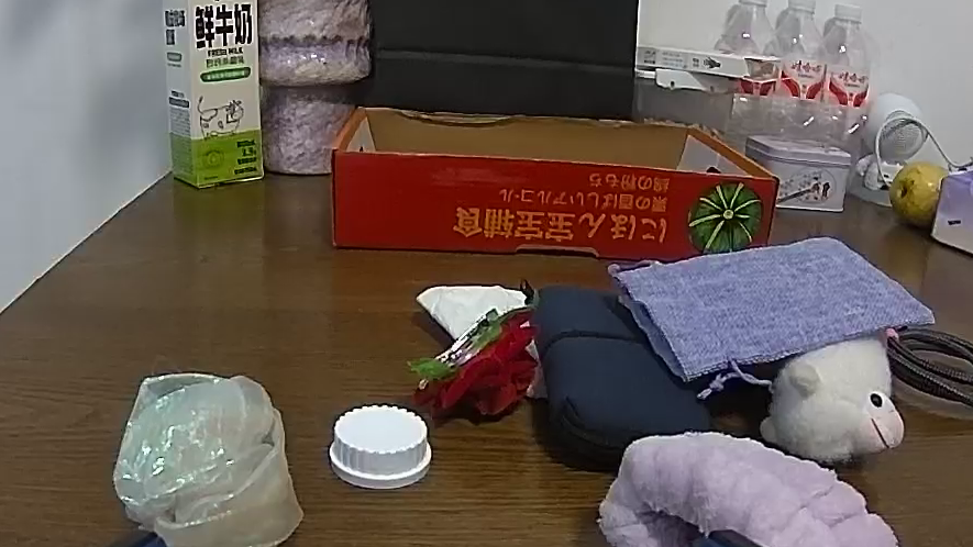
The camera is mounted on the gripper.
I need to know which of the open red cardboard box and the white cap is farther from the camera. The open red cardboard box
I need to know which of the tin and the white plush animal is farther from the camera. The tin
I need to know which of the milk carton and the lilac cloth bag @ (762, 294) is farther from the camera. The milk carton
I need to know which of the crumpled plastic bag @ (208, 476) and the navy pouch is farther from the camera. The navy pouch
